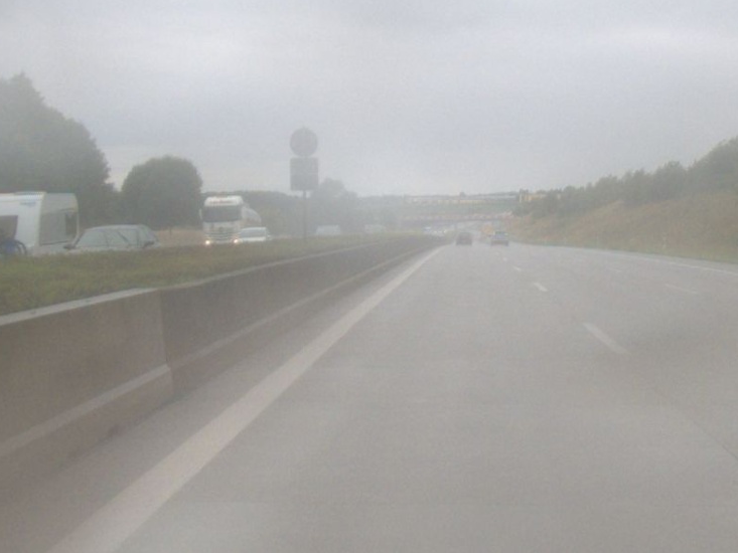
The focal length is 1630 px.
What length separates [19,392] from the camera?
31.0 feet

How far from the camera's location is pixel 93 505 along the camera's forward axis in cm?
889

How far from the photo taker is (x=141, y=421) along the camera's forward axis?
484 inches

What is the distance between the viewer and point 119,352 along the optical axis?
11817 millimetres

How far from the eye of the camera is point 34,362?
9.61 metres

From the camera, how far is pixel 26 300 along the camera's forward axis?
16166 mm

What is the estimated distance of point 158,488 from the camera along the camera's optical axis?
9.58 m

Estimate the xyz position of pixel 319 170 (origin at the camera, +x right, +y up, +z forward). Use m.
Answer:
(-1.31, 2.73, 43.67)

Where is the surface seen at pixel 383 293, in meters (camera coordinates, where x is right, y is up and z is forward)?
(0.32, -0.33, 35.01)

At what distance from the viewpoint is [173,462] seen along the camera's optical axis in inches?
406

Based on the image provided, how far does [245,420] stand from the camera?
41.7 ft
